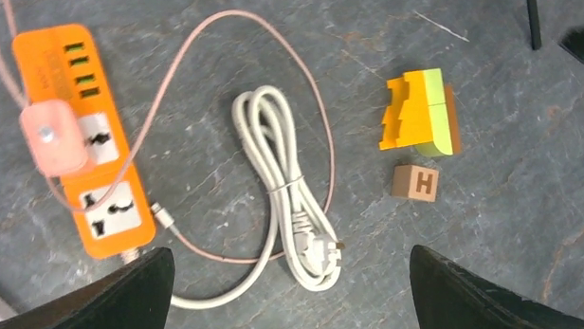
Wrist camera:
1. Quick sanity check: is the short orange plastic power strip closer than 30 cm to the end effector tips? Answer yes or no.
Yes
